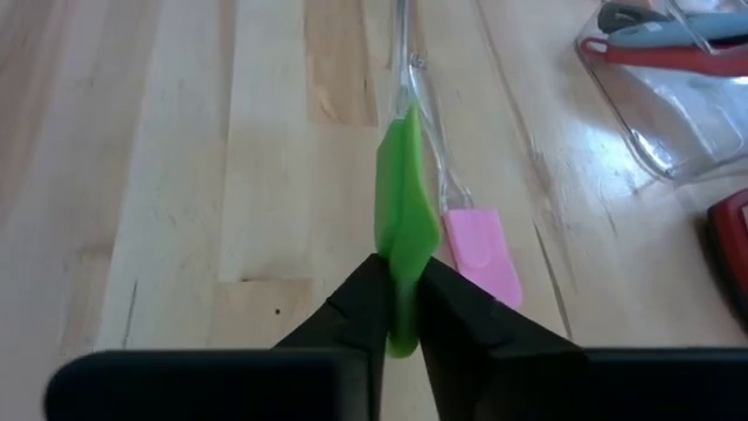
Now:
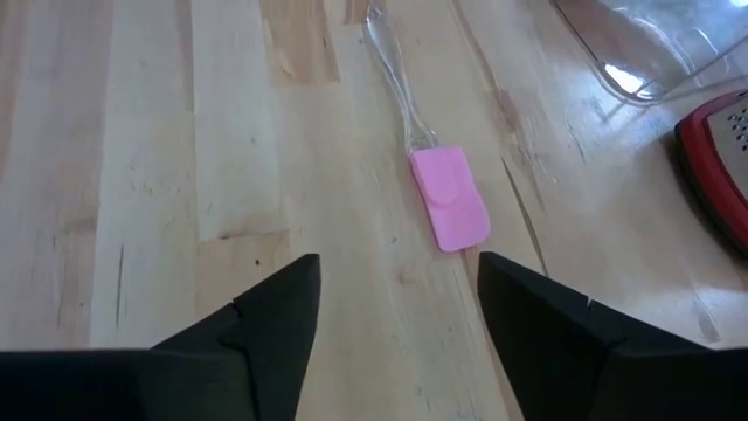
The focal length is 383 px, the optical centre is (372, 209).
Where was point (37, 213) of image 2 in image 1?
[52, 232]
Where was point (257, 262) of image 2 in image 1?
[277, 311]
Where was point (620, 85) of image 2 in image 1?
[652, 162]
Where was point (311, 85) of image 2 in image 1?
[349, 127]
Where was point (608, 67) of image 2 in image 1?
[641, 141]
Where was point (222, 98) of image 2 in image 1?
[258, 130]
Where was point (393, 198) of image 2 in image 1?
hidden
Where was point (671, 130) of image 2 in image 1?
[703, 213]
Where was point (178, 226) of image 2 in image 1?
[198, 262]
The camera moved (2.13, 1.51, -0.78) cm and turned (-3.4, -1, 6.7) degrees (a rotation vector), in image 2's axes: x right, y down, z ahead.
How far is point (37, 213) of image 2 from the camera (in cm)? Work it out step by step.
Same point in image 1: (52, 232)
Lens distortion: small
Without the rotation = (52, 232) rotated by (3.4, 1, -6.7) degrees = (68, 245)
Shift in y = 245 - 213 = 32 px
Pixels from centre = 245 - 209 = 36 px
Depth = (focal length * move down - pixels from centre * move ahead) / shift = (383 * 1.51 - 36 * (-0.78)) / 32 = (578.33 - (-28.08)) / 32 = 606.41 / 32 = 19.0 cm
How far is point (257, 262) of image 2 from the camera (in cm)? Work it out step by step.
Same point in image 1: (277, 311)
Lens distortion: small
Without the rotation = (277, 311) rotated by (3.4, 1, -6.7) degrees = (296, 296)
Shift in x = 296 - 257 = 39 px
Pixels from centre = 296 - 372 = -76 px
Depth = (focal length * move right - pixels from centre * move ahead) / shift = (383 * 2.13 - (-76) * (-0.78)) / 39 = (815.79 - 59.28) / 39 = 756.51 / 39 = 19.4 cm
